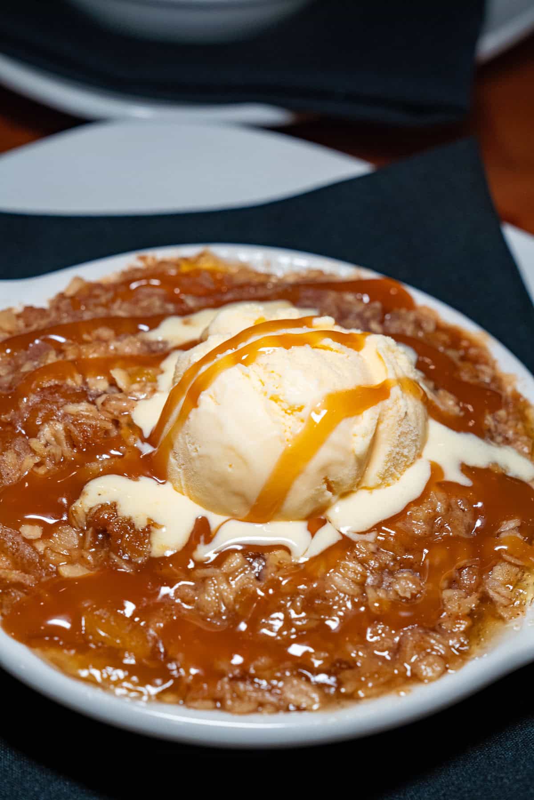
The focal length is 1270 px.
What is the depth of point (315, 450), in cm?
30.6
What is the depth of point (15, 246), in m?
0.416
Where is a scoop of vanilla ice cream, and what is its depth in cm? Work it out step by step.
Position in the image: (278, 415)
Edges: (175, 437), (418, 401)
Span in the image = sqrt((418 - 175)^2 + (437 - 401)^2) = 246 px
Real span ≈ 6.0 cm
Distance = focal length * real span / span in the image = 1270 * 6.0 / 246 = 31.0 cm
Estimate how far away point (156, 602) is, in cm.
29.6
